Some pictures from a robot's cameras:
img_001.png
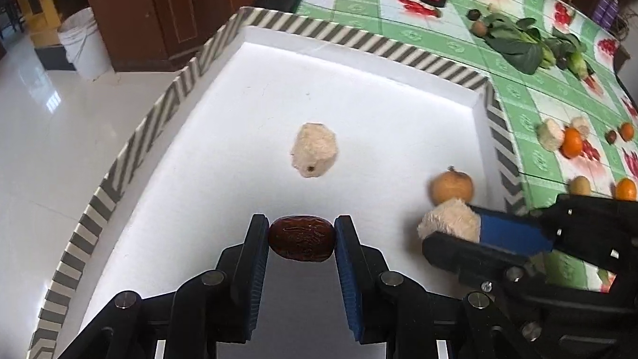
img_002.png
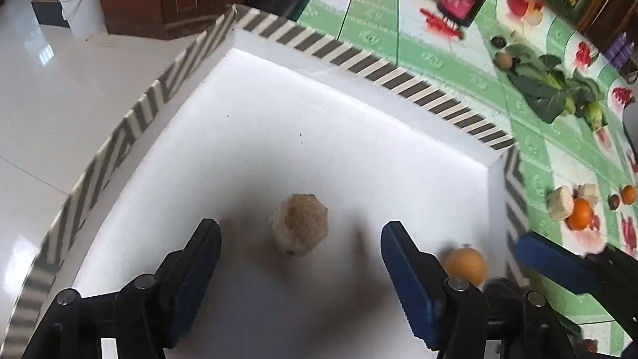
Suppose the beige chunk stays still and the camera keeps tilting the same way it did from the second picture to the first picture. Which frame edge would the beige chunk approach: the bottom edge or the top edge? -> the top edge
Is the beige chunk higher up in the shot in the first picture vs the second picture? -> yes
